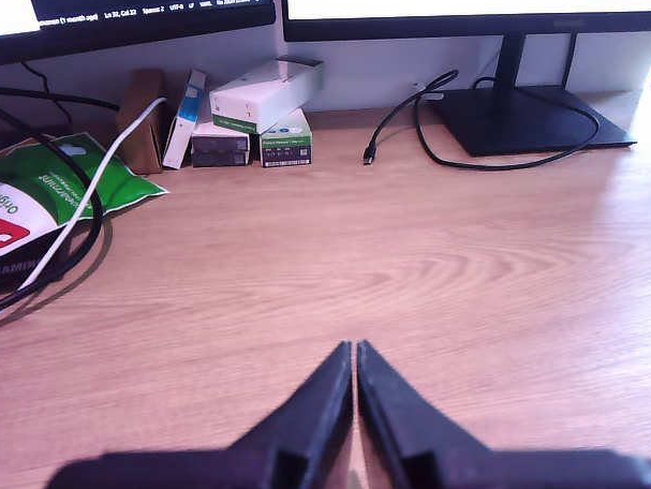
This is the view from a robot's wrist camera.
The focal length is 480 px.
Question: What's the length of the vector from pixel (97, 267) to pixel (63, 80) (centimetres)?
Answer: Looks like 30.0 centimetres.

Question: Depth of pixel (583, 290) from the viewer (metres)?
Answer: About 0.315 metres.

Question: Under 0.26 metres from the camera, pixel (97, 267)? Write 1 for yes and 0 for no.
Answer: 0

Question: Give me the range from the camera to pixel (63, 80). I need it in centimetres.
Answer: 53.6 centimetres, roughly.

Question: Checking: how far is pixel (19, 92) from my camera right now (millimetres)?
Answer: Its depth is about 496 millimetres.

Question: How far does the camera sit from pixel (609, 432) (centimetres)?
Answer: 23.3 centimetres, roughly.

